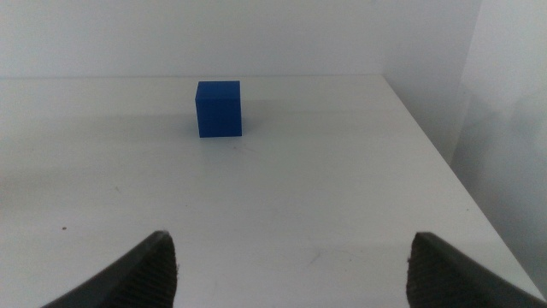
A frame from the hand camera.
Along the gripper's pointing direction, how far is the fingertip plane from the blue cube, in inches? 13.3 inches more.
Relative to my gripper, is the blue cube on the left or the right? Left.
